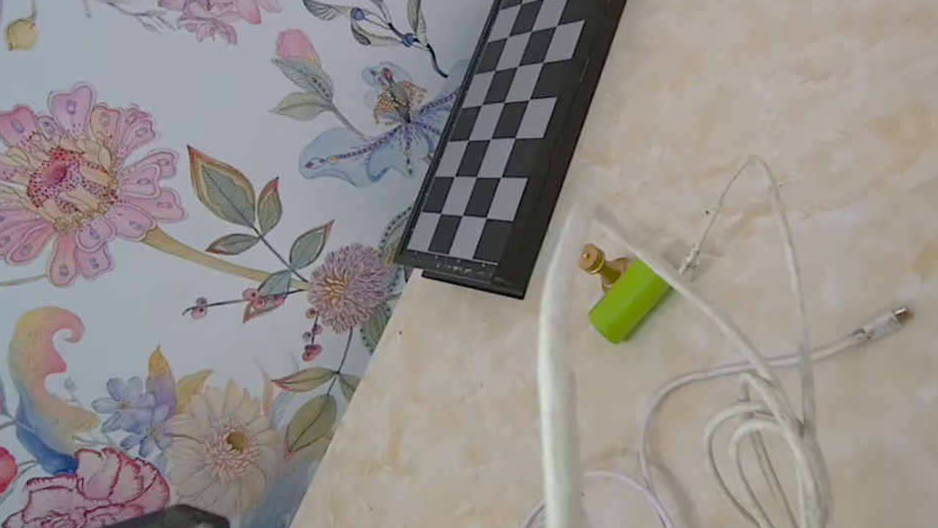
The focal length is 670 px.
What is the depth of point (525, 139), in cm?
57.9
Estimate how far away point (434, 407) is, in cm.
58.7
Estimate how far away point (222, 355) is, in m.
0.654
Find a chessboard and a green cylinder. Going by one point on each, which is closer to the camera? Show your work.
Chessboard: pixel (498, 172), depth: about 58.6 cm
Green cylinder: pixel (637, 289), depth: about 44.9 cm
Comparison: 44.9 < 58.6
Closer to the camera: green cylinder
